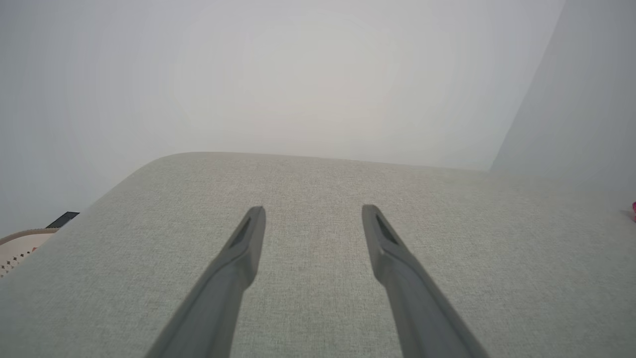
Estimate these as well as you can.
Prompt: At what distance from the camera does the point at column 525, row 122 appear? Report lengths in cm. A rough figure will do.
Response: Close to 69 cm.

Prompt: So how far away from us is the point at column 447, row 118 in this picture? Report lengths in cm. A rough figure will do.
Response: 68 cm, roughly.

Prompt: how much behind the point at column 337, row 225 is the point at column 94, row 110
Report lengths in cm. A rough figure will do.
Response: It's 35 cm farther away.

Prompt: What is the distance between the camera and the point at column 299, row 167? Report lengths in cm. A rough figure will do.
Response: Maybe 45 cm.

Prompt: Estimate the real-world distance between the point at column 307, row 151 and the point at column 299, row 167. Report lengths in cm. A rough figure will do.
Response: About 27 cm apart.

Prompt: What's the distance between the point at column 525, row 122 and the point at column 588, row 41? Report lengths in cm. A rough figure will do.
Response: About 24 cm.

